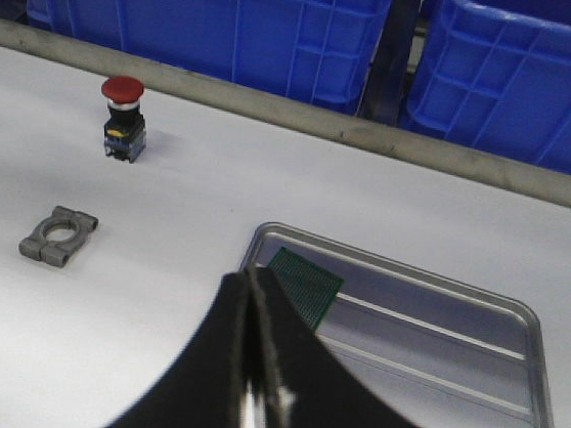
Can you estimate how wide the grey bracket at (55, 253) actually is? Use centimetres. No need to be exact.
5 cm

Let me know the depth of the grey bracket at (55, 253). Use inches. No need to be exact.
15 in

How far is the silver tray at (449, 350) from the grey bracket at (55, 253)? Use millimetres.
308 mm

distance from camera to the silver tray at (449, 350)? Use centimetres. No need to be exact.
38 cm

